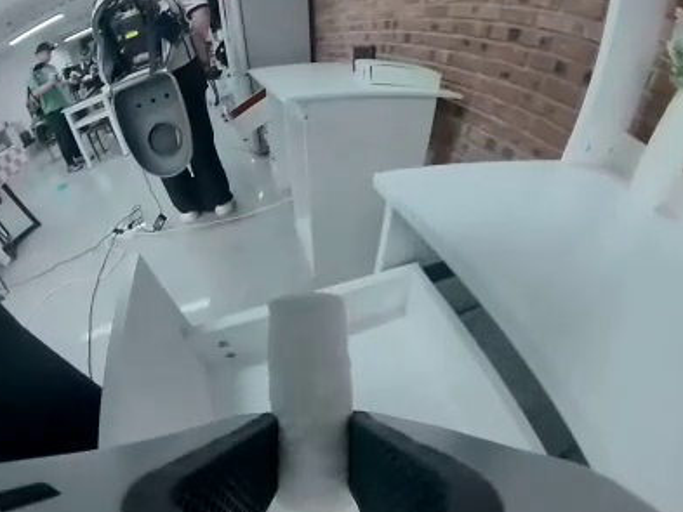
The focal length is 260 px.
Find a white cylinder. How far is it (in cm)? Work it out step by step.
Location: (308, 332)
Edges: (272, 404), (352, 401)
Size in the image = sqrt((352 - 272)^2 + (404 - 401)^2) = 80 px
Actual size ≈ 3.4 cm
Depth = focal length * actual size / size in the image = 260 * 3.4 / 80 = 11.1 cm
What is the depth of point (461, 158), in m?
0.84
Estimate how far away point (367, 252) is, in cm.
116.3
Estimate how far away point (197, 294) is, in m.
1.14
